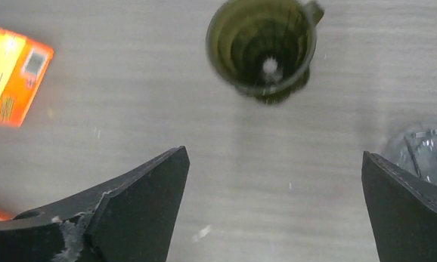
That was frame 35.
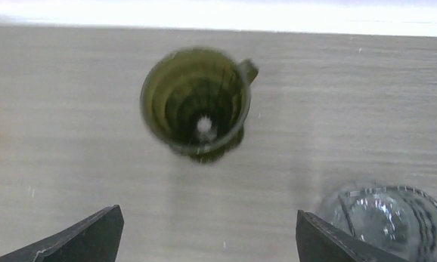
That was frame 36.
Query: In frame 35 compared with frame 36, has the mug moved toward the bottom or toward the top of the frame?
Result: toward the top
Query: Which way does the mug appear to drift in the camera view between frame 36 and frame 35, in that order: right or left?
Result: right
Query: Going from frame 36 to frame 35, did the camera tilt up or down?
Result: down
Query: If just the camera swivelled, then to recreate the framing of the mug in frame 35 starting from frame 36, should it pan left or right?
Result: left
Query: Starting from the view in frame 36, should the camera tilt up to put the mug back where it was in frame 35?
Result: no
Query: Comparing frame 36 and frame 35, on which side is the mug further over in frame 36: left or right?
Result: left
